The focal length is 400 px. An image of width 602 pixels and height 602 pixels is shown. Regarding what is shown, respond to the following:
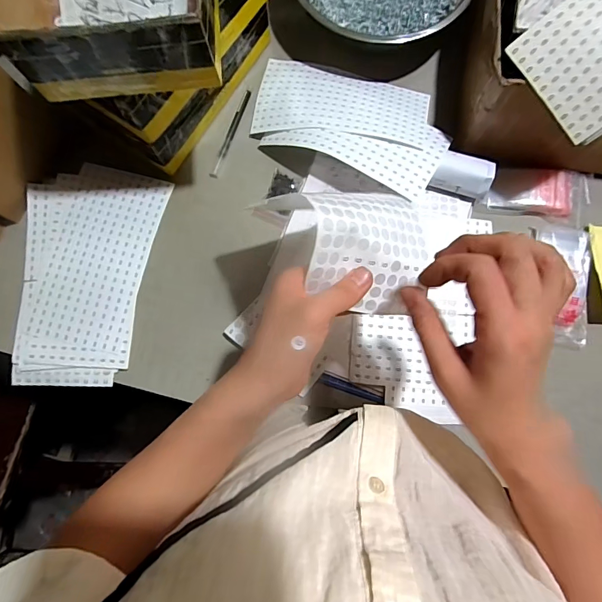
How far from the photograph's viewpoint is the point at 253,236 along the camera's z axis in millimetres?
518

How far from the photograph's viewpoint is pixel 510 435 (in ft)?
0.835

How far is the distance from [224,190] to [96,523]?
391 millimetres

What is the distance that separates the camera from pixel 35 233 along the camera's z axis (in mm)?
509

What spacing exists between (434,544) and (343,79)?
541mm

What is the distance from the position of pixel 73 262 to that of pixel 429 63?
54.8 centimetres

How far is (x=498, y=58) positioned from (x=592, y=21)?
8.2 cm

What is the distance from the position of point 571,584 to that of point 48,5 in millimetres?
656

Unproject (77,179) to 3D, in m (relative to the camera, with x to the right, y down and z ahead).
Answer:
(-0.293, -0.159, 0.526)

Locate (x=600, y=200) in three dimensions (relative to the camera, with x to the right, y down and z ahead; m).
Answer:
(0.390, -0.131, 0.523)

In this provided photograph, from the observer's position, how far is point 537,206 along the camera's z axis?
1.666 ft

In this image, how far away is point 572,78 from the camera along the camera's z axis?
0.399m

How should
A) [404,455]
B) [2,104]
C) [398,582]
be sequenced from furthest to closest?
[2,104] → [404,455] → [398,582]

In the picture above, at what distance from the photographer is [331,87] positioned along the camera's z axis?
1.737 ft

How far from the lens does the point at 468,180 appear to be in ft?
1.608

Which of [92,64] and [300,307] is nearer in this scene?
[300,307]

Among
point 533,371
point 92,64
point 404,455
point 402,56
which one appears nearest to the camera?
point 533,371

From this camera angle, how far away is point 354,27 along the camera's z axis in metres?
0.537

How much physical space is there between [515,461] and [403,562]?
104 millimetres

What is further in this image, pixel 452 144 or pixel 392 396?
pixel 452 144

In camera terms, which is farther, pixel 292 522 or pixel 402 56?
pixel 402 56

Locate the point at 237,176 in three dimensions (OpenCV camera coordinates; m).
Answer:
(-0.084, -0.166, 0.533)

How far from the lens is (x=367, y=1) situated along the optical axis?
552mm
